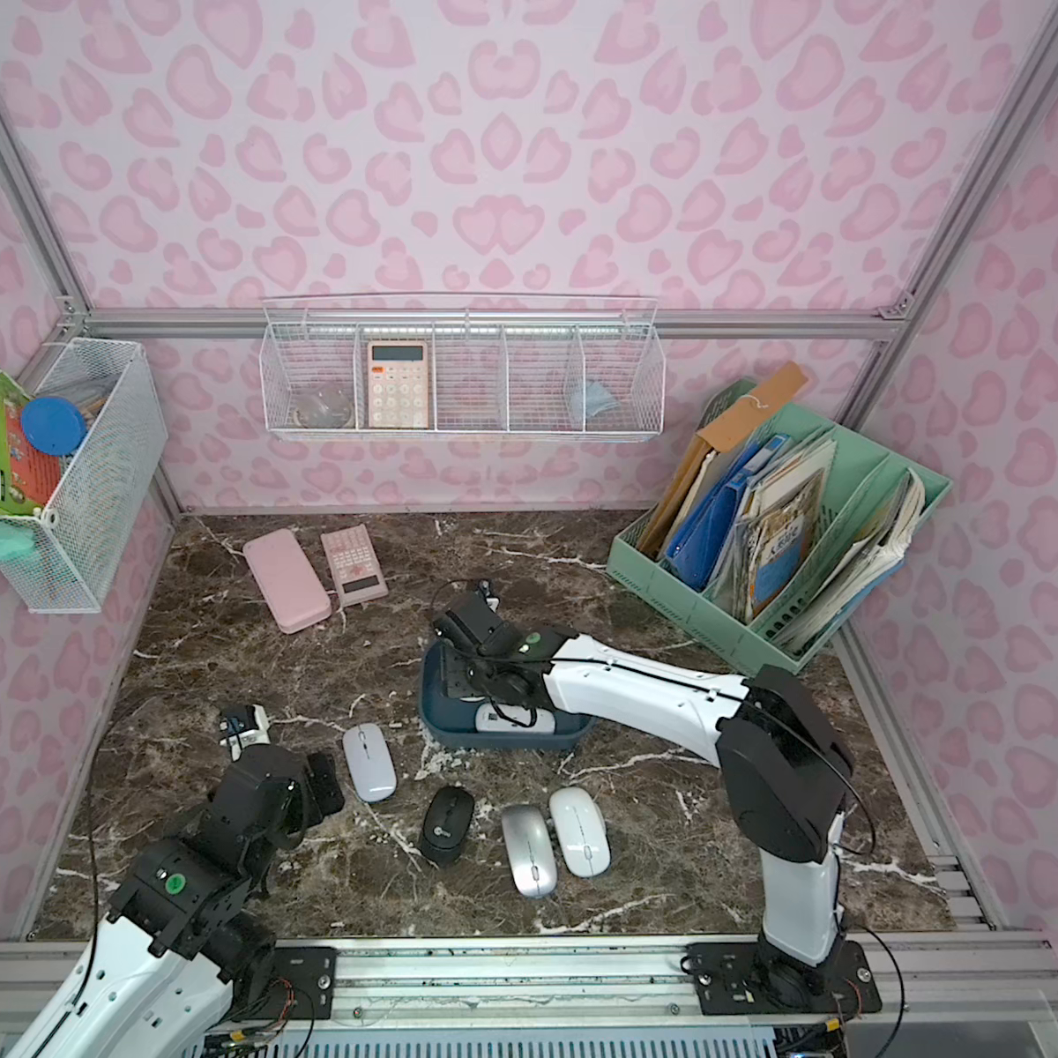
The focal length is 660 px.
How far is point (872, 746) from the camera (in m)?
0.931
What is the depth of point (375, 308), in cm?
97.5
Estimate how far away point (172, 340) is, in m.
1.016
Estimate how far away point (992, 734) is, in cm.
85.3
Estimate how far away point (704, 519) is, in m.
0.986
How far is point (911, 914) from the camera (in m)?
0.794
